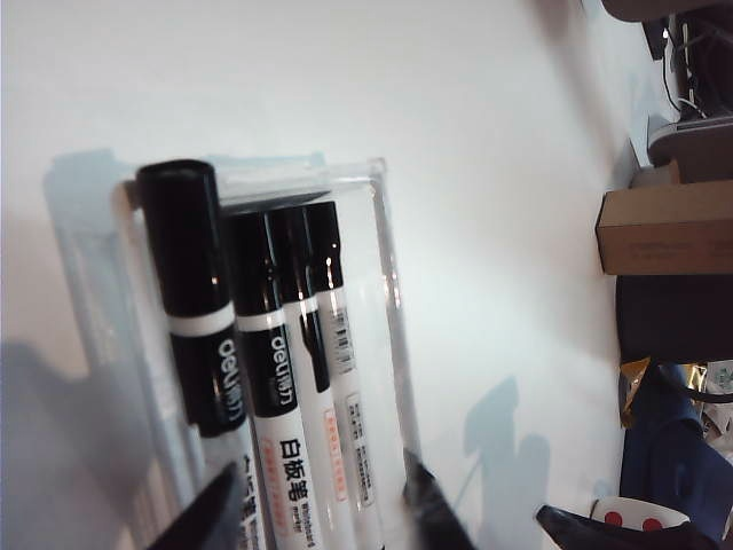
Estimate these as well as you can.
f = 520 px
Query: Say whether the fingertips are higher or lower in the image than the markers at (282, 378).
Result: lower
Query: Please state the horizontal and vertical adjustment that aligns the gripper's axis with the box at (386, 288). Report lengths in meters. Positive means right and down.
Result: (0.013, 0.040)
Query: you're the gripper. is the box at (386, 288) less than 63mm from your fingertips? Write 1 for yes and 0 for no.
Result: 0
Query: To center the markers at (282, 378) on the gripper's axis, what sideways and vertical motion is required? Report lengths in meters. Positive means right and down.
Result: (-0.021, 0.028)
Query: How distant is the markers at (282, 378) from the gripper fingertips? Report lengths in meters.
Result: 0.071
